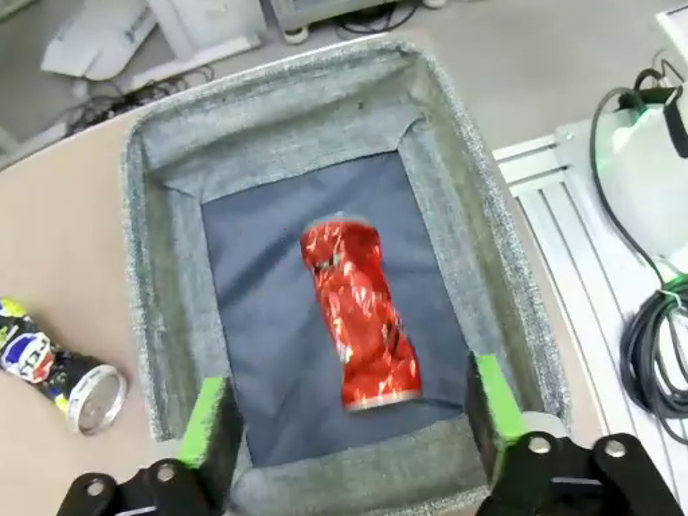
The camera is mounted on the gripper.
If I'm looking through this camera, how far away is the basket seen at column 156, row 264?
Maybe 315 mm.

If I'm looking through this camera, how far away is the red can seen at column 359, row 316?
Maybe 294 mm.

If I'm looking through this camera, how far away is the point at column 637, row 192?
Maybe 425 mm.

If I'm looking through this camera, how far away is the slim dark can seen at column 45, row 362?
Maybe 296 mm.

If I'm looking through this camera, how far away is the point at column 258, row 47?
Maybe 1470 mm.

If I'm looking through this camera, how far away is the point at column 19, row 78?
Maybe 1589 mm.

